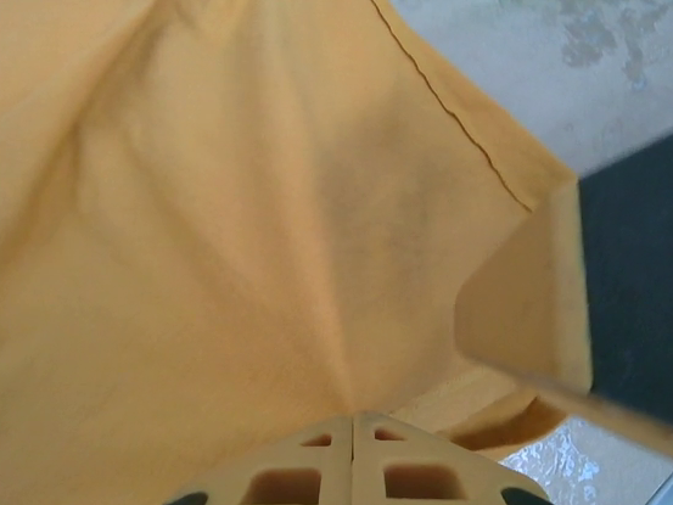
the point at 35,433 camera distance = 20.9 cm.
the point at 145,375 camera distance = 22.5 cm.
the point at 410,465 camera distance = 7.1 cm.
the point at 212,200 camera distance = 26.1 cm.
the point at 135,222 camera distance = 25.0 cm.
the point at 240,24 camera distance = 30.5 cm.
